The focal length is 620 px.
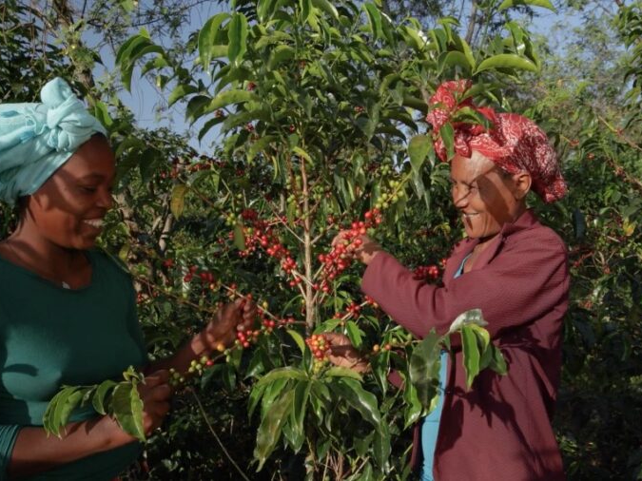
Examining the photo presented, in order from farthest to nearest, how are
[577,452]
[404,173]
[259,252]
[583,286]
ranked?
[583,286]
[577,452]
[259,252]
[404,173]

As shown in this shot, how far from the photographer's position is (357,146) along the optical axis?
193 cm

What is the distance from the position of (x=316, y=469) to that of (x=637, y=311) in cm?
204

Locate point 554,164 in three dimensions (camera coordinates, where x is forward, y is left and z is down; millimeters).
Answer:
(1759, -653, -212)

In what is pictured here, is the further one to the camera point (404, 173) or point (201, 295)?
point (201, 295)

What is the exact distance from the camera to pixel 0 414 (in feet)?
4.35

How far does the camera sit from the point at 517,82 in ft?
6.34

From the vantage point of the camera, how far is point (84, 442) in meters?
1.28

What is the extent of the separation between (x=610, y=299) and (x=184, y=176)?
2.22 m

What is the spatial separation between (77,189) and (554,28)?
19.3 m

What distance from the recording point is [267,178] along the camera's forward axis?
2.27m

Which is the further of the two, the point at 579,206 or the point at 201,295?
the point at 579,206

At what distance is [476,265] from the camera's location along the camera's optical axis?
5.39 ft

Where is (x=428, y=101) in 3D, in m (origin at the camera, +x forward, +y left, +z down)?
(1.67, -0.29, -0.37)

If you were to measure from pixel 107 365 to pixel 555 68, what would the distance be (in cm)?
1647

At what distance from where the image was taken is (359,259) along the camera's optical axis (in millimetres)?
1601

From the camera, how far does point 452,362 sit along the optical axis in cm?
153

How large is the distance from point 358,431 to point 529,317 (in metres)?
0.56

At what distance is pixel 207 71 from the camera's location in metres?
1.41

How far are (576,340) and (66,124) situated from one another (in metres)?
2.38

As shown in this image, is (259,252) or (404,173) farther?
(259,252)

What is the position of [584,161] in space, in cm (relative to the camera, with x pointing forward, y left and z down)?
(383, -161, -48)

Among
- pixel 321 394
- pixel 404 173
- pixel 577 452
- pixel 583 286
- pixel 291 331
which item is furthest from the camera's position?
pixel 583 286
